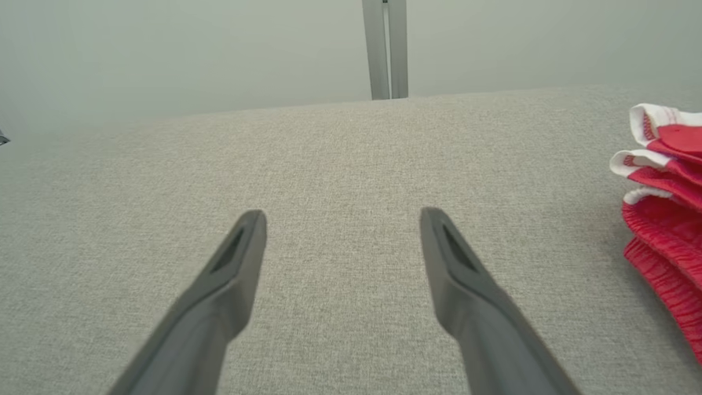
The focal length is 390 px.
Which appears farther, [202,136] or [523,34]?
[523,34]

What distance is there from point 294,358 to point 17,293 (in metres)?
0.228

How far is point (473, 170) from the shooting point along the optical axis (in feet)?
1.045

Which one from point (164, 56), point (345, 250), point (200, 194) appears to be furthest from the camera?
point (164, 56)

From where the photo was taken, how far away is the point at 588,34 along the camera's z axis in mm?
673

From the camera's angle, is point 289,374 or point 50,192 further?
point 50,192

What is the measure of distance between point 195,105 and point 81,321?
67.9 cm

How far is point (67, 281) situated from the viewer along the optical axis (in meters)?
0.273

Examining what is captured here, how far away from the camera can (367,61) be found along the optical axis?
74.6cm

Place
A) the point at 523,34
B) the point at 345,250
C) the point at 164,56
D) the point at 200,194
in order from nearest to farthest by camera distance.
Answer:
the point at 345,250, the point at 200,194, the point at 523,34, the point at 164,56

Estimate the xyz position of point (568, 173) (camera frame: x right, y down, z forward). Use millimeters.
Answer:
(167, -19, 305)

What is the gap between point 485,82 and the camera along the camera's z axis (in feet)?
2.441

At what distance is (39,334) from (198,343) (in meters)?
0.259

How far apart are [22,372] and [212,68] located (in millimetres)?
680

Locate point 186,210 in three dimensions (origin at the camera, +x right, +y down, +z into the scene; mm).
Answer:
(-139, 11, 320)

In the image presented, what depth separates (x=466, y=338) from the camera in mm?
79

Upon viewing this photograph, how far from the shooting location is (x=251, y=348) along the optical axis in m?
0.219

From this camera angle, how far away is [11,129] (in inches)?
36.81

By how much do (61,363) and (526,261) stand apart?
0.291 metres

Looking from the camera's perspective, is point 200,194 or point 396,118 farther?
point 396,118

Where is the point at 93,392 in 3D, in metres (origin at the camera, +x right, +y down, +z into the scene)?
(-0.147, 0.111, 0.211)

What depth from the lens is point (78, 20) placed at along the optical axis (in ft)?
2.457

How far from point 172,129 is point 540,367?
498mm
